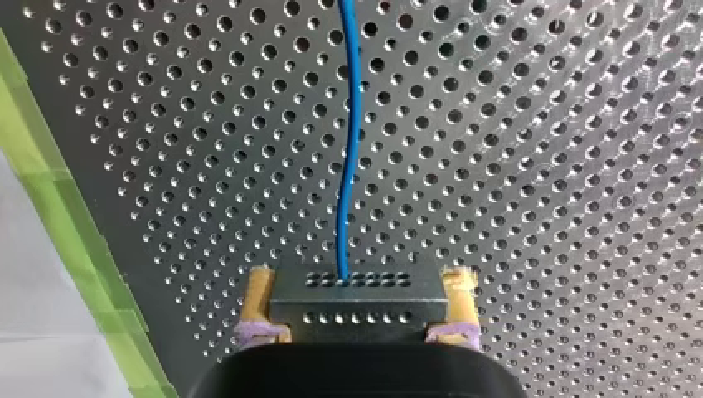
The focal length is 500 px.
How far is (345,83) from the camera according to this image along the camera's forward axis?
29.8 centimetres

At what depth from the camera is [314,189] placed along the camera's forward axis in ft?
1.108

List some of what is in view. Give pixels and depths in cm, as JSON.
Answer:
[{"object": "dark connector", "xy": [390, 300], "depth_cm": 11.1}]

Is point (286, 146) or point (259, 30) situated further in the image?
point (286, 146)

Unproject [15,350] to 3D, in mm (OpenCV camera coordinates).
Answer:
(-306, 125, 453)

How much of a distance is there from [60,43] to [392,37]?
19.6 centimetres

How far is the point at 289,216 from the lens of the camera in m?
0.350

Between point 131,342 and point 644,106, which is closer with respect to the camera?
point 644,106

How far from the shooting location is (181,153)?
0.330m

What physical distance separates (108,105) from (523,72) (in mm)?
256

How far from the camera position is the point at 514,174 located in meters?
0.323

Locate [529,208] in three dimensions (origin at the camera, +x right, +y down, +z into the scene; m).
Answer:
(0.118, -0.003, 0.335)

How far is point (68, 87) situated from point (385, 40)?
197mm

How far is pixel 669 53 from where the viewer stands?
0.278m

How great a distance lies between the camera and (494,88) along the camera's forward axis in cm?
29.5

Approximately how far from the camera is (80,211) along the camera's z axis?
359 millimetres

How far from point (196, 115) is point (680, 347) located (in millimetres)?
398
